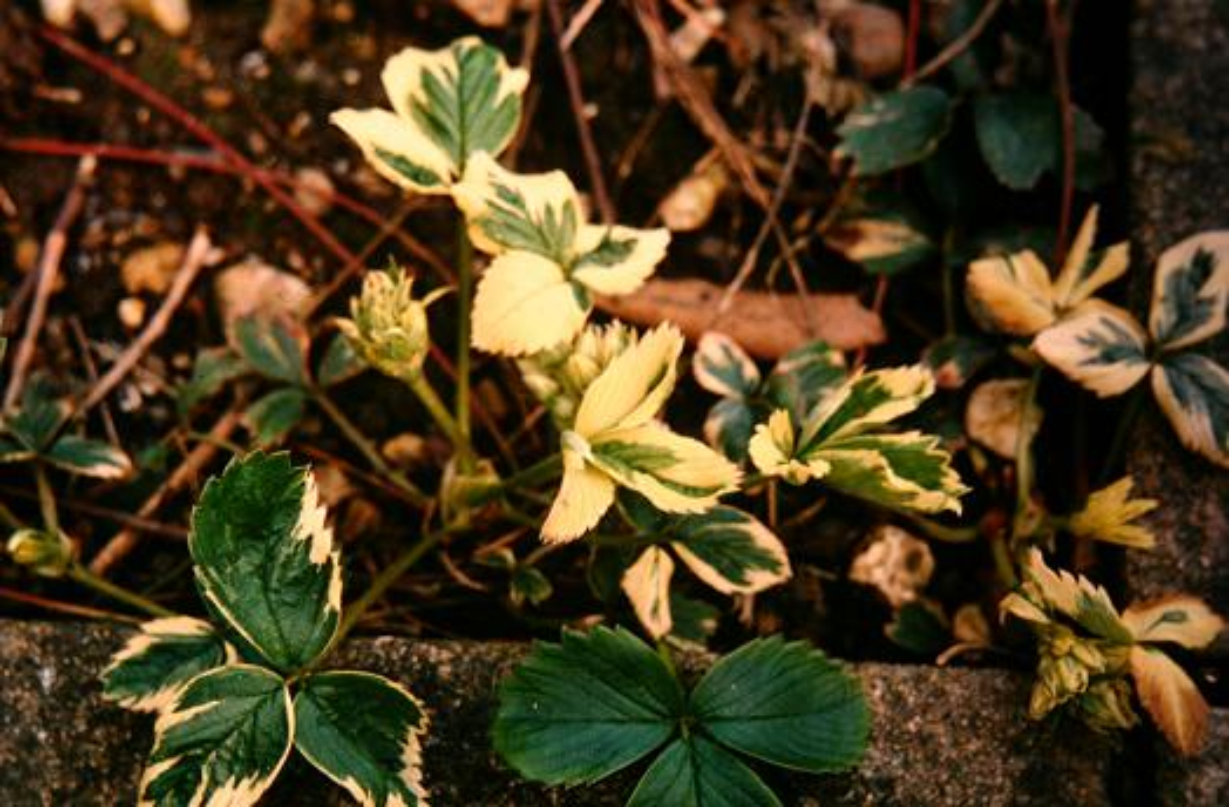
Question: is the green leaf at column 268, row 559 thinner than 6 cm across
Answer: Yep

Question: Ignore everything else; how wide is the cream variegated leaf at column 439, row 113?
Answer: ~3.5 cm

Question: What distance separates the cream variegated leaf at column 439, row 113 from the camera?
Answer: ~35.1 cm

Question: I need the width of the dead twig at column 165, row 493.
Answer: ~0.3 cm

